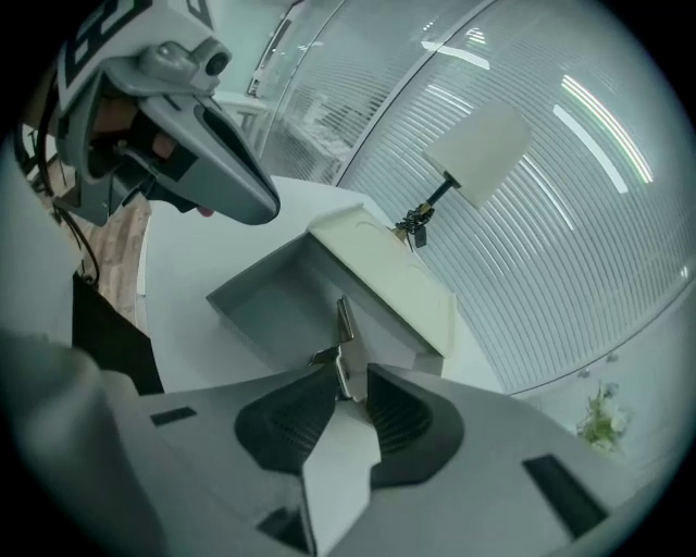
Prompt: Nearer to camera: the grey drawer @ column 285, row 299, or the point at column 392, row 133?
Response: The grey drawer @ column 285, row 299.

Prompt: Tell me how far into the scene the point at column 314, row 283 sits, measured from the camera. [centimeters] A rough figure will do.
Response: 22 cm.

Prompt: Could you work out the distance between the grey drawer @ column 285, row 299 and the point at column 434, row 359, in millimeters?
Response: 209 mm.

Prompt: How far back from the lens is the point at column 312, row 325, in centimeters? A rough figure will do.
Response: 19 cm.

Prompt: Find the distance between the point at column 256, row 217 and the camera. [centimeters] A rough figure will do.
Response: 10 cm.

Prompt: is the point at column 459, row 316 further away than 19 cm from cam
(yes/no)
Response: Yes.

